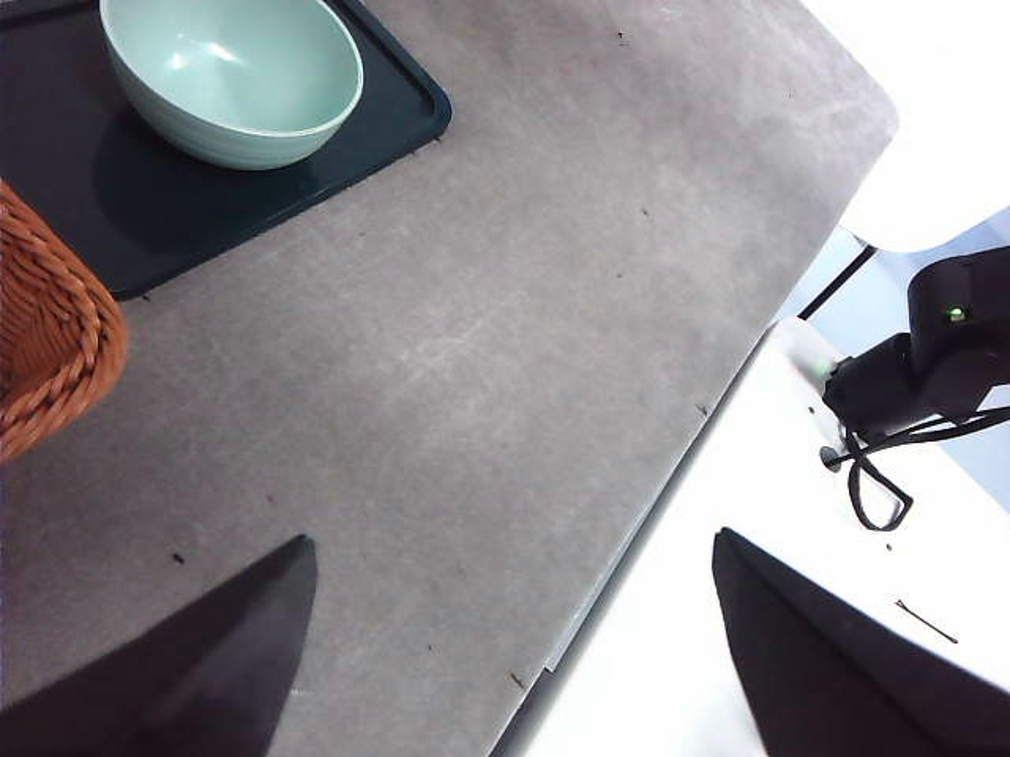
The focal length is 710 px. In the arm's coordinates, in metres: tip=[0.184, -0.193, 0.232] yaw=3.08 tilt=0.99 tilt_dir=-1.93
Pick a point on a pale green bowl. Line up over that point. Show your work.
Pale green bowl: pixel (234, 74)
Where the gripper would land: (308, 720)
Offset right in the image ≈ -0.094 m
Offset up in the image ≈ 0.326 m
Image right, in the arm's axes = (cos(yaw), sin(yaw)) = (cos(3.08), sin(3.08)) = (-0.998, 0.062)
Image up, in the arm's axes = (-sin(yaw), cos(yaw)) = (-0.062, -0.998)
Move = offset right · image right + offset up · image up = -0.094 · (-0.998, 0.062) + 0.326 · (-0.062, -0.998) = (0.074, -0.331) m
Target = tip + move = (0.184, -0.193) + (0.074, -0.331) = (0.258, -0.524) m
Length of the move = √(0.074² + (-0.331)²) = 0.339 m
Lined up before the move (within 0.02 m)? 0.339 ≥ 0.02, so no
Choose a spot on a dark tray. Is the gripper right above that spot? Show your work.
Dark tray: pixel (142, 205)
Where the gripper would land: (308, 720)
Offset right in the image ≈ -0.116 m
Offset up in the image ≈ 0.220 m
Image right, in the arm's axes = (cos(yaw), sin(yaw)) = (cos(3.08), sin(3.08)) = (-0.998, 0.062)
Image up, in the arm's axes = (-sin(yaw), cos(yaw)) = (-0.062, -0.998)
Move = offset right · image right + offset up · image up = -0.116 · (-0.998, 0.062) + 0.220 · (-0.062, -0.998) = (0.102, -0.227) m
Target = tip + move = (0.184, -0.193) + (0.102, -0.227) = (0.286, -0.420) m
Length of the move = √(0.102² + (-0.227)²) = 0.249 m
Lined up (within 0.02 m)? 0.249 ≥ 0.02, so no
